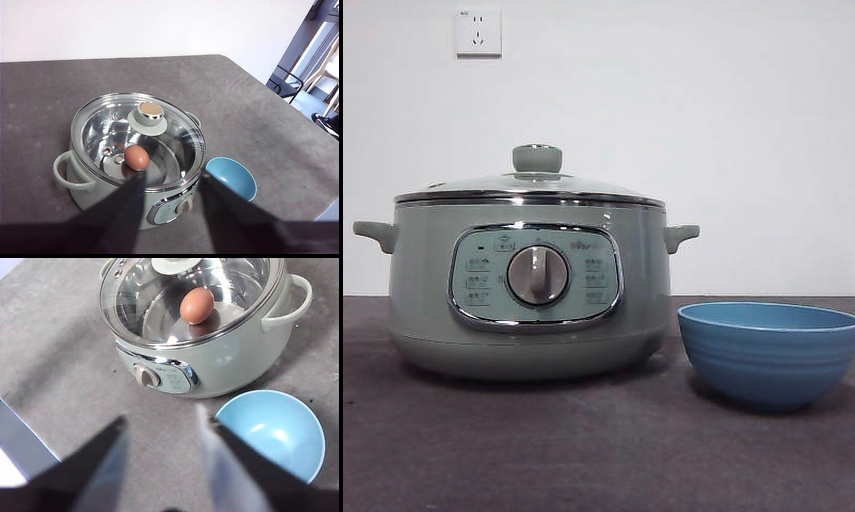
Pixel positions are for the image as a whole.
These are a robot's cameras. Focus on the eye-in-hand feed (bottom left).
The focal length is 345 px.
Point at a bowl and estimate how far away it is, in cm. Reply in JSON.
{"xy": [270, 433], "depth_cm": 41.5}
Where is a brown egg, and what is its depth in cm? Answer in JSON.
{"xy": [197, 304], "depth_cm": 47.1}
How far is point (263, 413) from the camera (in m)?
0.416
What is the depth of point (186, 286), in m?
0.544
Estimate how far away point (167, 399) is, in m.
0.506
